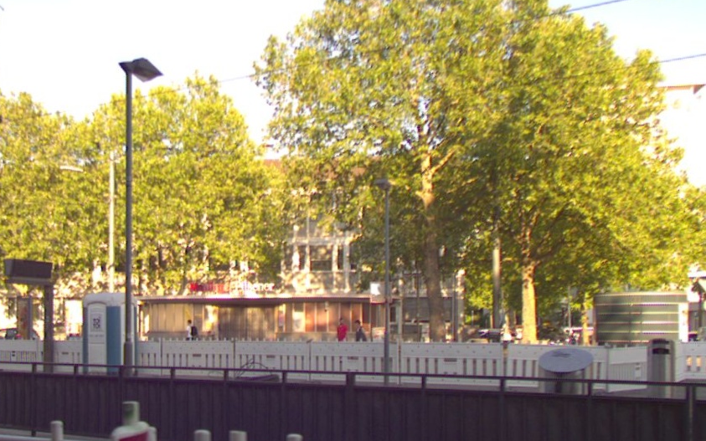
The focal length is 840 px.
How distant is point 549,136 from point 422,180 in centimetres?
554

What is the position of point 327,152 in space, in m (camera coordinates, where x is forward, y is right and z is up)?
(36.84, -1.18, 2.79)

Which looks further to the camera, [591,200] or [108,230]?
[108,230]

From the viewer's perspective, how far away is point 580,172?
136 ft

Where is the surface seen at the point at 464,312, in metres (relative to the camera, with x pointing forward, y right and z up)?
(62.22, 7.61, -6.42)

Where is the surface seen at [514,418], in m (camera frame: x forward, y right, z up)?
(7.65, 1.37, -1.69)

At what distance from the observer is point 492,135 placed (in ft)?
114

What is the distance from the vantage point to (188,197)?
52592mm

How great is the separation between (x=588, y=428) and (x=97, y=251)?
47.2 meters

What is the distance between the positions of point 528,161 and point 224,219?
20.6m

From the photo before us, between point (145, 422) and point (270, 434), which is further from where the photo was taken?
point (145, 422)

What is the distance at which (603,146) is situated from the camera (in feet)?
124

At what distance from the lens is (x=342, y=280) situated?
62052mm

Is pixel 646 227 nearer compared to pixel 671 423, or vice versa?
pixel 671 423

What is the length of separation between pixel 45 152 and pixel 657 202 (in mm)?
34170

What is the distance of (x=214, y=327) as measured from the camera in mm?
42672

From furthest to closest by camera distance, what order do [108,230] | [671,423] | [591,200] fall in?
[108,230] > [591,200] > [671,423]

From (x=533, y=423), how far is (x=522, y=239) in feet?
133

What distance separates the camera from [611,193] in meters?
38.7

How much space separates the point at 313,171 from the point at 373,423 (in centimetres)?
3063

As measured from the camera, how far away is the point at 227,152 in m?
51.9

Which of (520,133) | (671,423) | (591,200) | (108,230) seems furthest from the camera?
(108,230)

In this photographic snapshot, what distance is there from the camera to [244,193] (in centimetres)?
5371
